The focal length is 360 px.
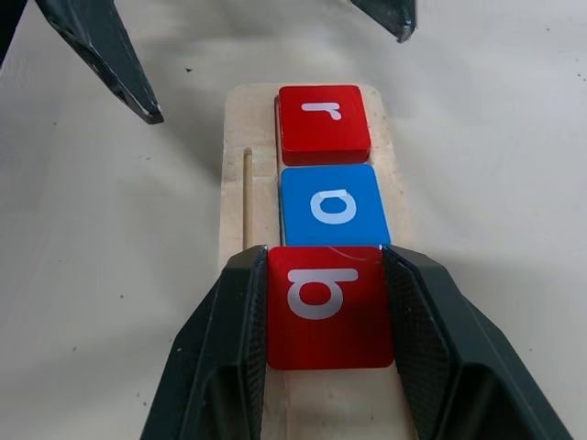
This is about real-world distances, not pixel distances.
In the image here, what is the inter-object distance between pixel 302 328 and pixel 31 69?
0.152 metres

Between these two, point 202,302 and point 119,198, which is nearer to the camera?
point 202,302

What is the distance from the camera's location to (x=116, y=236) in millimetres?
113

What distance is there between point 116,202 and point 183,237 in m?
0.027

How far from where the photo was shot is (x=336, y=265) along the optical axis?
89mm

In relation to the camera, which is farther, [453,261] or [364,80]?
[364,80]

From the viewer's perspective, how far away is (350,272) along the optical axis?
0.088 meters

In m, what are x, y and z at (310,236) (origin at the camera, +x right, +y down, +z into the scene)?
(0.006, 0.005, 0.104)

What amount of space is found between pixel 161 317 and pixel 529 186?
12.9cm

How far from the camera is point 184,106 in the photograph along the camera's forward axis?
5.47 inches

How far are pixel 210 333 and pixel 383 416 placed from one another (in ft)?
0.174

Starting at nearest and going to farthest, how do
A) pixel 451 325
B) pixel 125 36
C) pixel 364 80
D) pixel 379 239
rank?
pixel 451 325
pixel 125 36
pixel 379 239
pixel 364 80

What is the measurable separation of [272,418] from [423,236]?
70mm

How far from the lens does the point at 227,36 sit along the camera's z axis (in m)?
0.160

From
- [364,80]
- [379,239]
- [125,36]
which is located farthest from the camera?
[364,80]

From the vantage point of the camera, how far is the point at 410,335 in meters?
0.074

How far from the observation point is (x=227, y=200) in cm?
11.5

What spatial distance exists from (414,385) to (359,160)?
0.232ft

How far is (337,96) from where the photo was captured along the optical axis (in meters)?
0.127

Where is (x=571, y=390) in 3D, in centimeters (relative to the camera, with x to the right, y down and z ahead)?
(7.5, 4.5, 9.5)

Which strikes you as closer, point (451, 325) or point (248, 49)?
point (451, 325)

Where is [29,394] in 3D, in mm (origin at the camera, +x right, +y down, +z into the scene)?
(-66, 44, 91)

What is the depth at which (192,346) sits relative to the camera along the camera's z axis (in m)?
0.062
